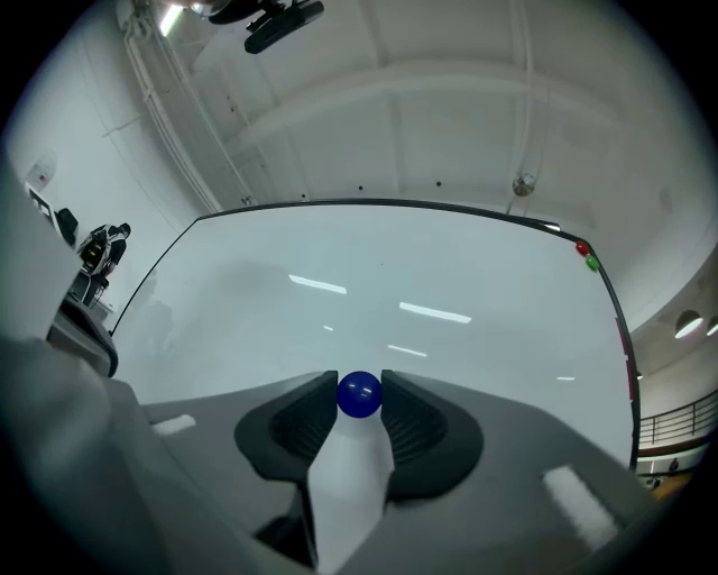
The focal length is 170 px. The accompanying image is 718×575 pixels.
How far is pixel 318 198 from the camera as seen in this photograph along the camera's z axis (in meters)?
2.534

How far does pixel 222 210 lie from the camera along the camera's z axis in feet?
6.850

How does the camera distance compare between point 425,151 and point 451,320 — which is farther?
point 425,151

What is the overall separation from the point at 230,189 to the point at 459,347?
328.8 centimetres

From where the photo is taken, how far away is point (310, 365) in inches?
5.68

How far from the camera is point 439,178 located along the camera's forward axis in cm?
178.8

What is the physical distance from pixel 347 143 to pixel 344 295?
2.417m

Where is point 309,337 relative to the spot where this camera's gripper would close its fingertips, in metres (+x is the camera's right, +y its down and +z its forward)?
(-0.043, -0.002, 0.055)

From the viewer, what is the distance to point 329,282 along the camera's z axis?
0.651ft

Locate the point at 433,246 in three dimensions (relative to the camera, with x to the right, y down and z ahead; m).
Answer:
(0.096, -0.051, 0.206)

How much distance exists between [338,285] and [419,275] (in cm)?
9.2

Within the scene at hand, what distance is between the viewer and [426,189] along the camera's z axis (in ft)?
6.389

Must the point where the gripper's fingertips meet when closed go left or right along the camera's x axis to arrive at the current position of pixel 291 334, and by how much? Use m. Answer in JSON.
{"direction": "left", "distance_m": 0.064}

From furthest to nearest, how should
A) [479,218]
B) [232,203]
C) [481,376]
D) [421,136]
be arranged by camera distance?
[232,203], [421,136], [479,218], [481,376]

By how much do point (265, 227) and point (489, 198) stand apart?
8.268 feet

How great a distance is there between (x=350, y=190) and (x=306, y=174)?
0.735 meters

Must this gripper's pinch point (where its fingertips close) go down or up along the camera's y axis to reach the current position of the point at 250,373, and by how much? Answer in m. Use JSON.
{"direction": "down", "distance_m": 0.036}

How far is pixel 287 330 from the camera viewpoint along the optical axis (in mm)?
169

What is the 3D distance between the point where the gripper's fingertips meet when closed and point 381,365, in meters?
0.042

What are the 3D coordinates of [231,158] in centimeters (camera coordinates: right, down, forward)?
(-203.3, -203.0, 193.5)

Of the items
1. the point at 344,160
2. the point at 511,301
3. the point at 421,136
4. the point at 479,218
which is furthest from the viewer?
the point at 344,160

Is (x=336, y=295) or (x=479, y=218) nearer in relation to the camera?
(x=336, y=295)

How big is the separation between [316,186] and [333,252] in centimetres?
269.7

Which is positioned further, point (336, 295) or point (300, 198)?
point (300, 198)

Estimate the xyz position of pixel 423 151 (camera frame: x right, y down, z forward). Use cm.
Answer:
(75.2, -158.3, 160.6)

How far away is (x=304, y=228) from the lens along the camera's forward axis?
0.279m

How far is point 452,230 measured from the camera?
0.219 meters
